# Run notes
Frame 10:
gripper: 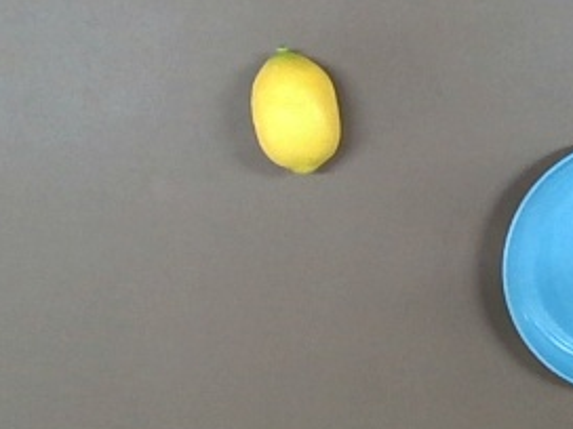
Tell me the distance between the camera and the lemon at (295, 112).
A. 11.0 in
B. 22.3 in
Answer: B
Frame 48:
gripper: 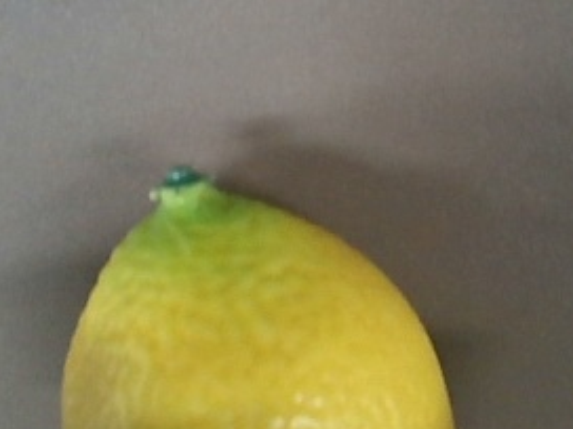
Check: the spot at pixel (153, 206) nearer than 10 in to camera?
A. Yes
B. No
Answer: A
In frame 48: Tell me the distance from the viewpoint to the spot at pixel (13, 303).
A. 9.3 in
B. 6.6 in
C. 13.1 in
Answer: B
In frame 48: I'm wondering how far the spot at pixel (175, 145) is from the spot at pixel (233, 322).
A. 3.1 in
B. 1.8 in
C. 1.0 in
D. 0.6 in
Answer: B
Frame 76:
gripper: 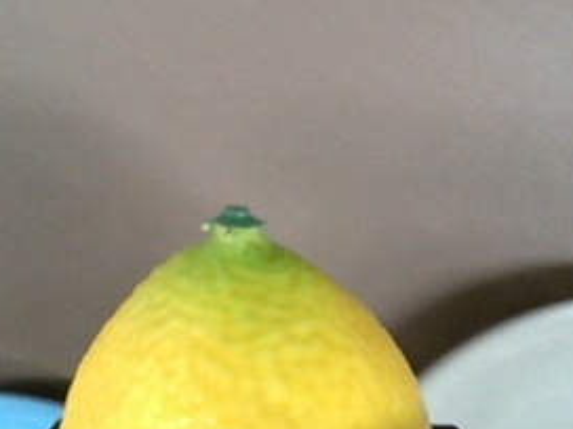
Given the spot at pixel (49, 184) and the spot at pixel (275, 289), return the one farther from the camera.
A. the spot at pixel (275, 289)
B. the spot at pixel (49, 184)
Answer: B
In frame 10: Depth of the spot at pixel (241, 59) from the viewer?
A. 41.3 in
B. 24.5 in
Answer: B
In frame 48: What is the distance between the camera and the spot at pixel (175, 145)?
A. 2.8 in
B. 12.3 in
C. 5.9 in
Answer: C
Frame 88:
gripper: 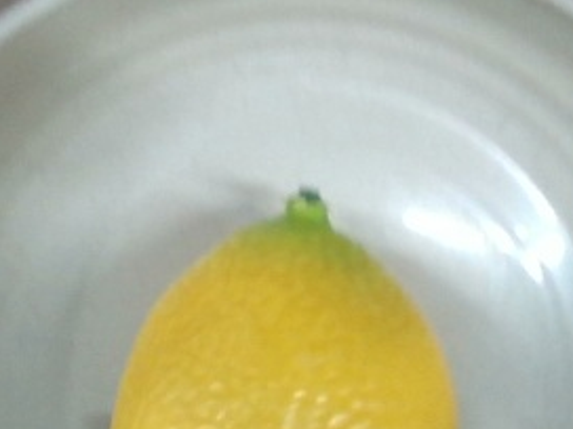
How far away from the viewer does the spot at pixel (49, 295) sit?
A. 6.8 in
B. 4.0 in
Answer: A
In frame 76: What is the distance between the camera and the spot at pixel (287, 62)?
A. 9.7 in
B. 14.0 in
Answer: A
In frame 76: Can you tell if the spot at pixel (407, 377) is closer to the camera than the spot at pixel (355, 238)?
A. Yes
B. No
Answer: A
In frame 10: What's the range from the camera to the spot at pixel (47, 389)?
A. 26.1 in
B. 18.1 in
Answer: A
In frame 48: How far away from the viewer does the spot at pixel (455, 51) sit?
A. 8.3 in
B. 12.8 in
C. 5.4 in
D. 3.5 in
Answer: C
